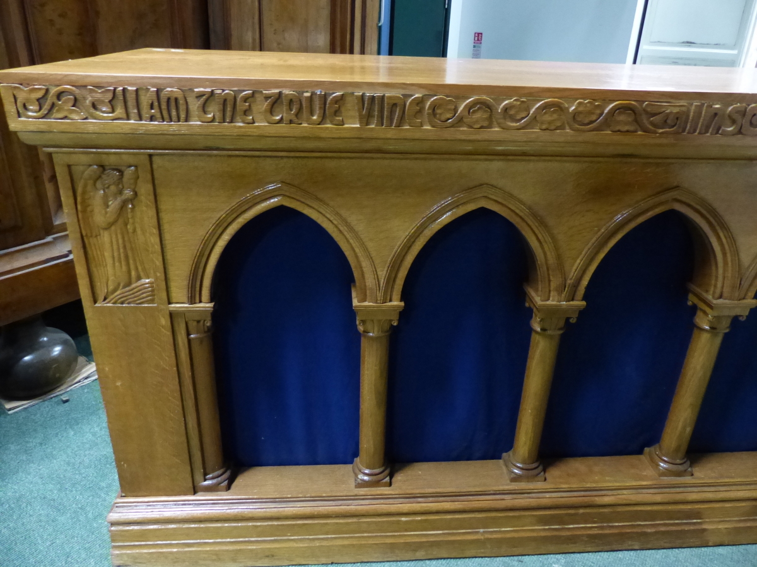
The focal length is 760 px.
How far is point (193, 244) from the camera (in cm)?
146.9
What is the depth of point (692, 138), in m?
1.429
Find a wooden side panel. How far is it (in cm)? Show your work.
Position in the image: (132, 337)
Endpoints: (98, 156), (159, 492)
Apparent size = √((159 - 98)² + (492 - 156)²) = 341 px
Real size ≈ 69.6 cm
Depth = focal length × real size / apparent size = 760 × 69.6 / 341 = 155.1 cm
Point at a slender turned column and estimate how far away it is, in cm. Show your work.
Position in the image: (373, 390)
Endpoints: (370, 486), (378, 303)
Apparent size = √((378 - 370)² + (486 - 303)²) = 183 px
Real size ≈ 39.5 cm
Depth = focal length × real size / apparent size = 760 × 39.5 / 183 = 164.0 cm
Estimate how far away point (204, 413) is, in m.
1.627
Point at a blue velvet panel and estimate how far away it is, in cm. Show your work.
Position in the image: (285, 343)
Endpoints: (279, 207), (294, 463)
Apparent size = √((294 - 279)² + (463 - 207)²) = 256 px
Real size ≈ 56.0 cm
Depth = focal length × real size / apparent size = 760 × 56.0 / 256 = 166.2 cm
